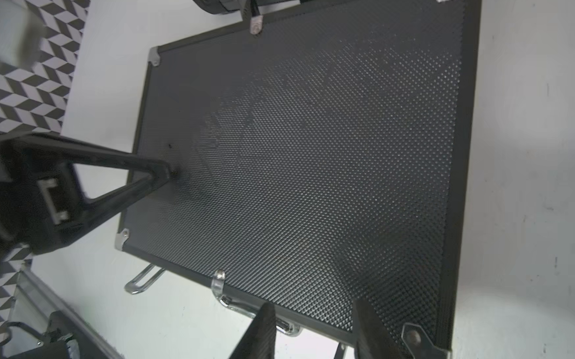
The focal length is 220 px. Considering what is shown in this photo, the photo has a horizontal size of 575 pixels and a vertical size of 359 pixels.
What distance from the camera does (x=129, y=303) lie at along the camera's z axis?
292 millimetres

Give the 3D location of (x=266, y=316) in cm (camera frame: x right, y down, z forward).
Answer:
(-0.8, 4.6, 8.0)

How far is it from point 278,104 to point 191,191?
0.10m

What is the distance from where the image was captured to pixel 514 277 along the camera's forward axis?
13.8 centimetres

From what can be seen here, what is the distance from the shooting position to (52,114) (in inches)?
20.42

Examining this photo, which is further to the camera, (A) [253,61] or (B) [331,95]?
(A) [253,61]

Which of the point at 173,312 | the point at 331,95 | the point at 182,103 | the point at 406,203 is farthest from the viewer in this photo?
the point at 173,312

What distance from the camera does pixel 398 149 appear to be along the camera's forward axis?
12.0 cm

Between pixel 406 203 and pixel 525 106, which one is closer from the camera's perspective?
pixel 406 203

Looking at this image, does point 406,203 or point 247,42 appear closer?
point 406,203

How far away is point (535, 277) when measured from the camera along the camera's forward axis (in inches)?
5.26

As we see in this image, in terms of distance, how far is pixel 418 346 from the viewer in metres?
0.10

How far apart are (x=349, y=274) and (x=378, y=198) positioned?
0.142ft

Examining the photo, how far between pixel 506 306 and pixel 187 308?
0.28 meters

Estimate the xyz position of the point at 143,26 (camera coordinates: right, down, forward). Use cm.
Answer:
(-24.1, -23.9, 37.0)

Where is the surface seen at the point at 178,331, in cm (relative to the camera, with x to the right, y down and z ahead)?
(-12.4, 16.1, 24.9)

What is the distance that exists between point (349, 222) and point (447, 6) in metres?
0.12

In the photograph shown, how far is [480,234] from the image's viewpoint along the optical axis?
0.15 meters

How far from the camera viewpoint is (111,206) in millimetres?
163

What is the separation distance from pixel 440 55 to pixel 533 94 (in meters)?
0.09

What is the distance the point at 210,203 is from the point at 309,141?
9.1 cm

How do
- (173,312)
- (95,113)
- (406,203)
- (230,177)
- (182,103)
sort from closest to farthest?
(406,203) < (230,177) < (182,103) < (173,312) < (95,113)

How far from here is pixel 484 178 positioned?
0.495 ft
